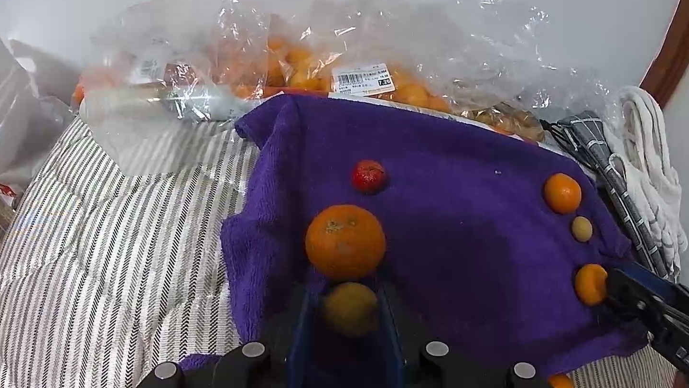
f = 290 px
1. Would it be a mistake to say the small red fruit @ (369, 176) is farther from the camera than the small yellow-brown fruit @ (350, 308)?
No
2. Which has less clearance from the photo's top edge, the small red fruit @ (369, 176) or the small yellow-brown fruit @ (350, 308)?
The small red fruit
